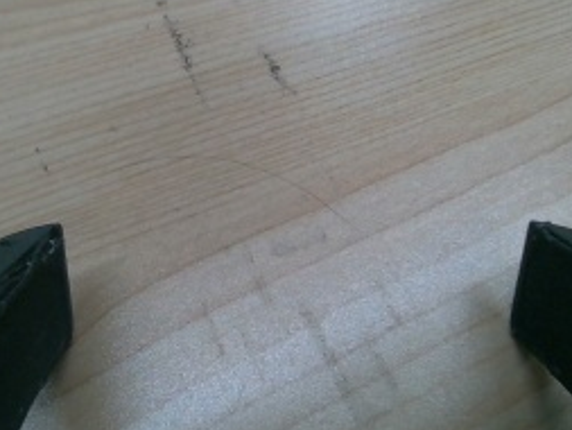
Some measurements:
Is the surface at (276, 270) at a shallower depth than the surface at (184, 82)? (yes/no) Yes
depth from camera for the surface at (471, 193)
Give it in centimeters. About 11.5 cm
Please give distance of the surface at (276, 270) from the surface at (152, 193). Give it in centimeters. About 3.4 cm
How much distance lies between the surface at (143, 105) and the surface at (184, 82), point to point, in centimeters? About 1.2 cm
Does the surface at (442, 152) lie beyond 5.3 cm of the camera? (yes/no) Yes
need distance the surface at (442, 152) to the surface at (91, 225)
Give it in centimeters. About 8.3 cm
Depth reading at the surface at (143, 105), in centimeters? About 12.1 cm
